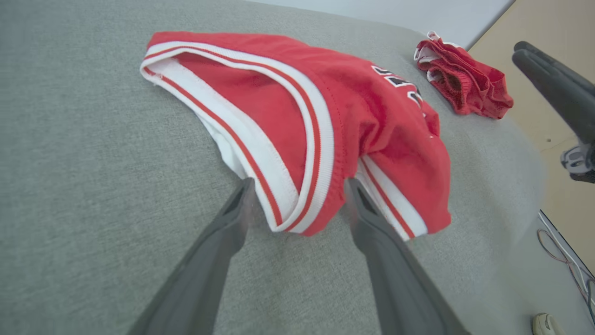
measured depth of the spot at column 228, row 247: 7.7 cm
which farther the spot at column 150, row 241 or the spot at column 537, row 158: the spot at column 537, row 158
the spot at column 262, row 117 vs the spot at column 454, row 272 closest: the spot at column 262, row 117
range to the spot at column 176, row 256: 11.7 cm
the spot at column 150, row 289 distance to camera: 10.7 cm
